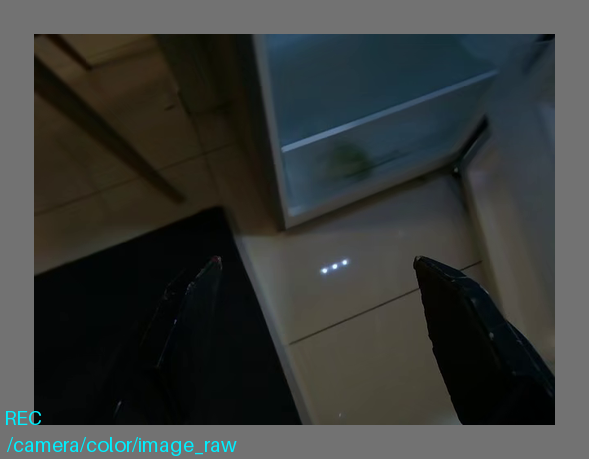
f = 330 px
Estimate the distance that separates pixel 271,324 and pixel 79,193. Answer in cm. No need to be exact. 62cm.
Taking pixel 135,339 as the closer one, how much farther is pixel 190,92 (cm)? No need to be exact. 80cm.
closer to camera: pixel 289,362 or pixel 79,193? Pixel 289,362.
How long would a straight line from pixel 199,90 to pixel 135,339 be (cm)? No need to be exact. 91cm.
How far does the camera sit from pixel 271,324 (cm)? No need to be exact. 70cm.
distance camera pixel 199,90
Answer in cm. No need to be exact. 86cm.
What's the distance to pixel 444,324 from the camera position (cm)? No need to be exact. 9cm.
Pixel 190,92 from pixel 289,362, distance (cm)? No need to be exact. 71cm.
